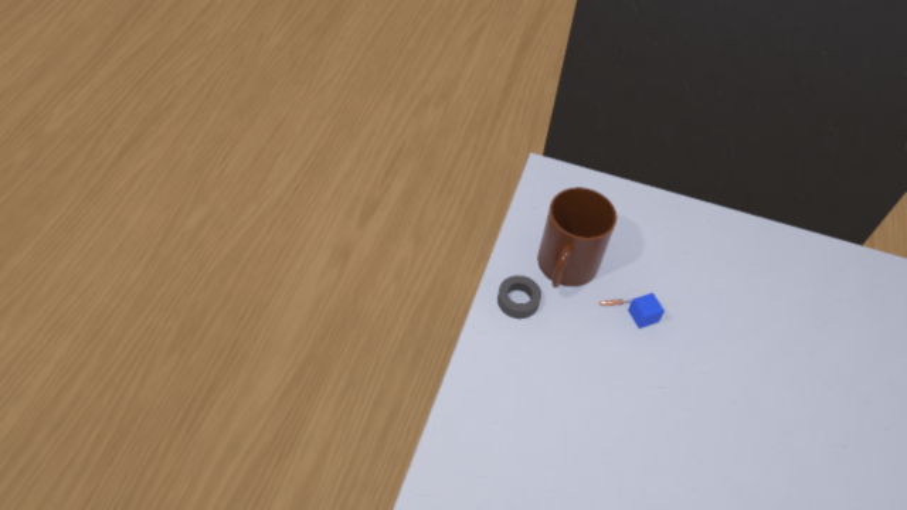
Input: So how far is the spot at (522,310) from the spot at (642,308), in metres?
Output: 0.152 metres.
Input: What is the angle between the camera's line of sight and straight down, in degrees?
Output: 36°.
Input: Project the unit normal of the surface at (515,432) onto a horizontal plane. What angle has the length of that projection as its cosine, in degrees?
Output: 90°.
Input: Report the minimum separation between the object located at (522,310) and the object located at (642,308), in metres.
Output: 0.115 metres.
